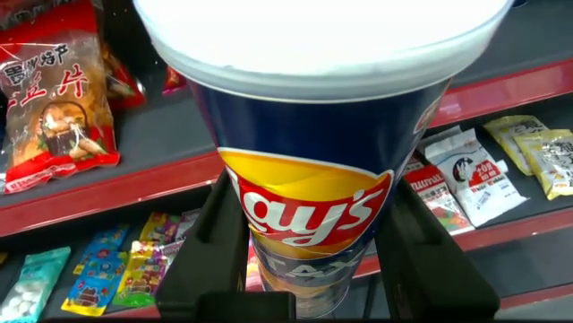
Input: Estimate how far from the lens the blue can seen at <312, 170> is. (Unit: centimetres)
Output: 5.8 cm
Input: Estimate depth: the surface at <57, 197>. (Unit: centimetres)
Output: 37.9 cm
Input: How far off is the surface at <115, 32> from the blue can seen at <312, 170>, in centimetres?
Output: 61.1 cm
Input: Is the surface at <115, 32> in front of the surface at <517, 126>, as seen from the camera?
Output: yes
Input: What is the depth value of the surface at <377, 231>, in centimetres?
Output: 9.8 cm
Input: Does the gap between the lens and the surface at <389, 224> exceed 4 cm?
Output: yes
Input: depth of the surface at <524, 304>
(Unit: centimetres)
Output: 91.9 cm
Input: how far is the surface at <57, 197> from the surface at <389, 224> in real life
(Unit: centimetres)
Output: 44.5 cm
